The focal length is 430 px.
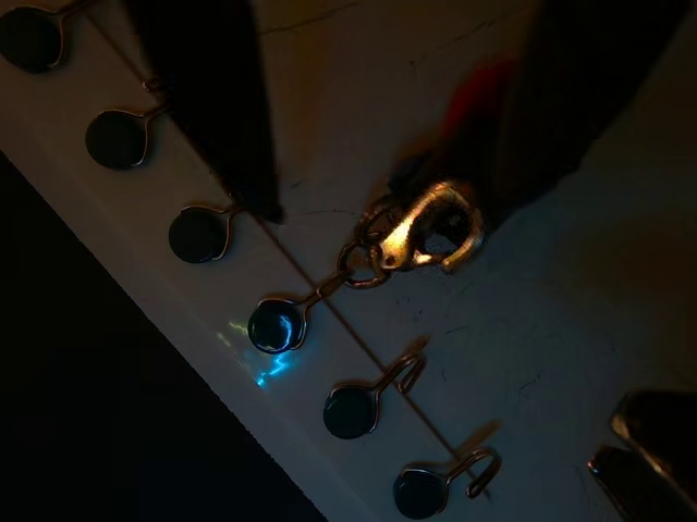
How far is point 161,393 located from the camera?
6.87 inches

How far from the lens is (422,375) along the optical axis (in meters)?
0.17

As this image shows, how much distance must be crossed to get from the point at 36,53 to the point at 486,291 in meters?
0.18

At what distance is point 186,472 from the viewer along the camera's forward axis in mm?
179

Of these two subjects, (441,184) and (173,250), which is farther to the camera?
(173,250)

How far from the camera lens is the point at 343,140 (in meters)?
0.15

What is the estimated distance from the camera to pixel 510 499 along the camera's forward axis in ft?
0.57

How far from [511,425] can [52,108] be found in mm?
209

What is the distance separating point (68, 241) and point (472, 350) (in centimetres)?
16.1

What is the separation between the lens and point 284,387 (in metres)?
0.17

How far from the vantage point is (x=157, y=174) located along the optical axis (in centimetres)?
15.8

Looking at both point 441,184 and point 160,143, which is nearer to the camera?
point 441,184

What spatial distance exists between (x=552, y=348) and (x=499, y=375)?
2.2 centimetres

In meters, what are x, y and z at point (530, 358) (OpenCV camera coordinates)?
(0.069, 0.034, 0.162)

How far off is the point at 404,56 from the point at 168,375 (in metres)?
0.15

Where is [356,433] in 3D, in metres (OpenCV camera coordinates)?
(0.003, 0.064, 0.166)

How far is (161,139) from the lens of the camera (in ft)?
0.51

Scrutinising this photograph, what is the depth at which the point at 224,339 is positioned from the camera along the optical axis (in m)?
0.17

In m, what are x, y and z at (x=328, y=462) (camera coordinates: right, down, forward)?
(-0.008, 0.079, 0.175)

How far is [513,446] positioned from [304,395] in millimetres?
85

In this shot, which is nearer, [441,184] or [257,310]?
[441,184]
